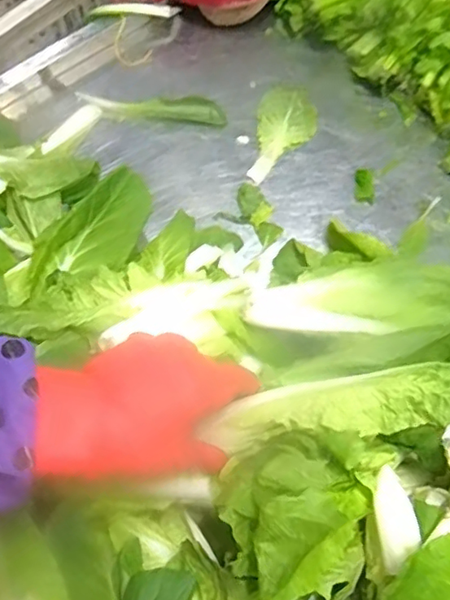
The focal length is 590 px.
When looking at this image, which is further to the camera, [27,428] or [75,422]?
[75,422]

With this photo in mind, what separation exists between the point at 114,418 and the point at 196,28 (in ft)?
1.612

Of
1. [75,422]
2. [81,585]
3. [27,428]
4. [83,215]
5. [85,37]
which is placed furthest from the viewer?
[85,37]

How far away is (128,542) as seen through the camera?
0.397 m

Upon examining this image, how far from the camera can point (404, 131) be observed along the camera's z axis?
0.614 m

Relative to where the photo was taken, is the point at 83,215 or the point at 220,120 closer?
the point at 83,215

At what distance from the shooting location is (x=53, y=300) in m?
0.445

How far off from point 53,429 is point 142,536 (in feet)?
0.442

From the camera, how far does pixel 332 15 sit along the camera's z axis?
617 millimetres

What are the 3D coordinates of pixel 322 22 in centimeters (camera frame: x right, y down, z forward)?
(9.5, -27.4, 62.6)

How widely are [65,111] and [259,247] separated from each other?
0.807 feet

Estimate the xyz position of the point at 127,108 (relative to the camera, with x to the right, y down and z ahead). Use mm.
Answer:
(-100, -191, 612)

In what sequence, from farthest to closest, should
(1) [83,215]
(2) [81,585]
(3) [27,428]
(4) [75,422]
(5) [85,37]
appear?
(5) [85,37] > (1) [83,215] > (2) [81,585] > (4) [75,422] > (3) [27,428]

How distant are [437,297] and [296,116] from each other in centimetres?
23.7

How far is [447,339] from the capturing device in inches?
17.14

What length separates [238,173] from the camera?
1.910 feet

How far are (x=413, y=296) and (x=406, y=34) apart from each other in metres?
0.266

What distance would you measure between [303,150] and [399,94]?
0.117 m

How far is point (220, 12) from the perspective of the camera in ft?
2.105

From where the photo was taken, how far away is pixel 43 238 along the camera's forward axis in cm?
47.7

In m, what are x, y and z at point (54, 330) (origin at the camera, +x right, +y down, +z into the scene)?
(-0.122, 0.023, 0.413)

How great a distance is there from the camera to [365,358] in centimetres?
41.8

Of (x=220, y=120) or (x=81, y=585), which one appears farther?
(x=220, y=120)
